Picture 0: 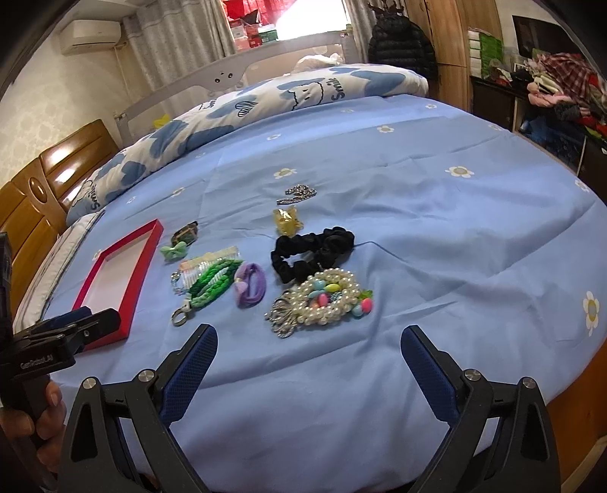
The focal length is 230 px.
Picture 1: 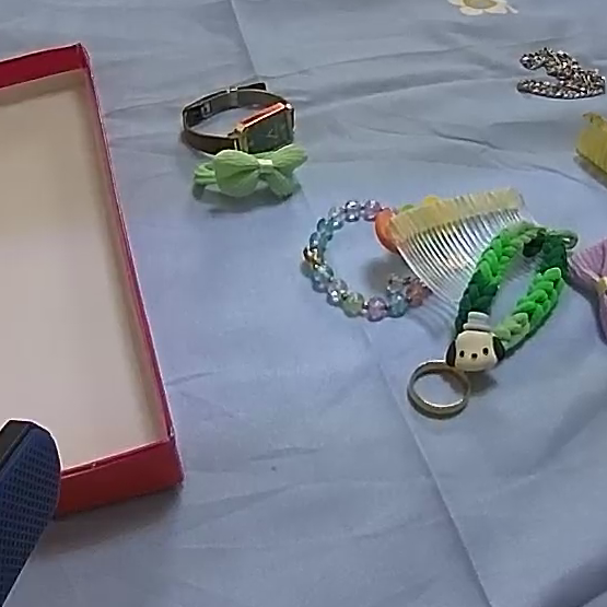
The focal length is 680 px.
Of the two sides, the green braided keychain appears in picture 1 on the right.
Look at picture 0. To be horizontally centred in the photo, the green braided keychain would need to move right.
